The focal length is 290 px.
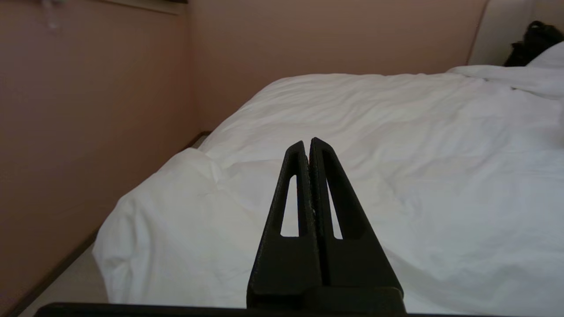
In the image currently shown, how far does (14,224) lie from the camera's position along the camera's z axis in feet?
3.175

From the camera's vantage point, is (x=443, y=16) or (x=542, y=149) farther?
(x=443, y=16)

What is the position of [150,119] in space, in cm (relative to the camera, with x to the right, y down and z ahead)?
(-84.9, -27.6, 181.8)

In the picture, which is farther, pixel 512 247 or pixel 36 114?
pixel 36 114

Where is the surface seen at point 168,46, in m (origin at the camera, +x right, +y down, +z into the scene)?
(-0.826, -0.834, 2.034)

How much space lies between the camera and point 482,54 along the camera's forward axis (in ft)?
7.517

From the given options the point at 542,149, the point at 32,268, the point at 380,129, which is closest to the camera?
the point at 542,149

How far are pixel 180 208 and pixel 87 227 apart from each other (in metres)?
1.155

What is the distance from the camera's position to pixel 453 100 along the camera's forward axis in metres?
1.048

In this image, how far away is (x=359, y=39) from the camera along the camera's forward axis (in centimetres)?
232.0

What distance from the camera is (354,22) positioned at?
7.411 feet

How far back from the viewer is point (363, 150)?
0.678 metres

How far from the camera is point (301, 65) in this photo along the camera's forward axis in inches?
95.82

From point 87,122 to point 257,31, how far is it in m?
1.519

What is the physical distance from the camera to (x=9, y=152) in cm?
95.1

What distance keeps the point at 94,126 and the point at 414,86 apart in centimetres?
151.1

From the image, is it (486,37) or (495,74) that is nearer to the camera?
(495,74)

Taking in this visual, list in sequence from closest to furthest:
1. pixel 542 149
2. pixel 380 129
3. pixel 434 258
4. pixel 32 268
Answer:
pixel 434 258 < pixel 542 149 < pixel 380 129 < pixel 32 268

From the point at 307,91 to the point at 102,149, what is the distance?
1033 mm

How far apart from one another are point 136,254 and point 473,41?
9.210ft

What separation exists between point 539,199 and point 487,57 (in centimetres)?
240.6

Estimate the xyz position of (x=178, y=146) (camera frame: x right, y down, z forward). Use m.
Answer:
(-0.812, -0.129, 2.197)

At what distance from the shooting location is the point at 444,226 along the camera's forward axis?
42.6cm
